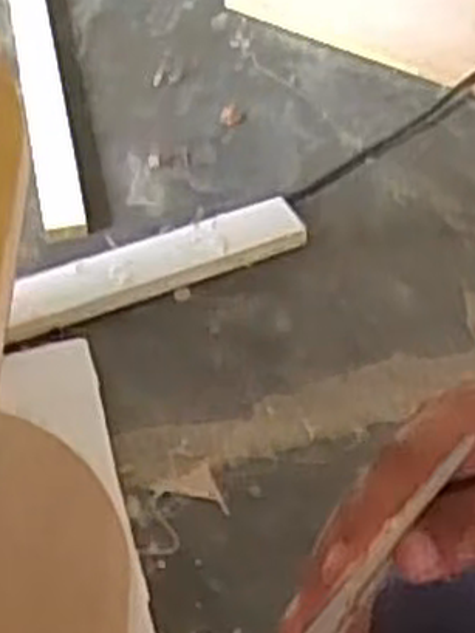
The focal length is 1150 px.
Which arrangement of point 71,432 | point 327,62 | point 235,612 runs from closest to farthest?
point 235,612
point 71,432
point 327,62

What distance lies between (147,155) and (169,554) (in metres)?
0.473

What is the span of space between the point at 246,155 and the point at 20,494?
1.512 feet

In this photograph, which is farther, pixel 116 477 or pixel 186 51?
pixel 186 51

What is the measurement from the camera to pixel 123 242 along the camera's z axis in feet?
3.644

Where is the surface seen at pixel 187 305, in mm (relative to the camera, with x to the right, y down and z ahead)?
(-44, -9, 1040)

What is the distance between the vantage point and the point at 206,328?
1.026m

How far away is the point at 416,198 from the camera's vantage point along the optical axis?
44.62 inches

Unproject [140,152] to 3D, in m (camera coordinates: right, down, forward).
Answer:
(-0.099, -0.168, 1.195)

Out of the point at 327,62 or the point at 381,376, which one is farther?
the point at 327,62

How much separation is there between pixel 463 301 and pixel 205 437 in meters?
0.281

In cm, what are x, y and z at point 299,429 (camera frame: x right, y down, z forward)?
(5.2, 9.4, 95.0)

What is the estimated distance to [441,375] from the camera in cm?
99.3

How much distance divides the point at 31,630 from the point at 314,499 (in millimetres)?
243

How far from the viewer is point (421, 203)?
1.132 metres

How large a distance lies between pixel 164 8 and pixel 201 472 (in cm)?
67.6

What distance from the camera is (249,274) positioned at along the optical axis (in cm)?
106.0

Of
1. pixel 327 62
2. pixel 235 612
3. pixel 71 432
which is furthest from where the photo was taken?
pixel 327 62

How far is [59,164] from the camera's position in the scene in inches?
50.85

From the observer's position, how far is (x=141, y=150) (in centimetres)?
120.1

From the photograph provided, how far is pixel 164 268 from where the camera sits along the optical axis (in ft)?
3.455

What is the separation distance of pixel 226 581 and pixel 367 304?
0.312 meters

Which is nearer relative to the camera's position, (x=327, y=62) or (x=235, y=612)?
(x=235, y=612)
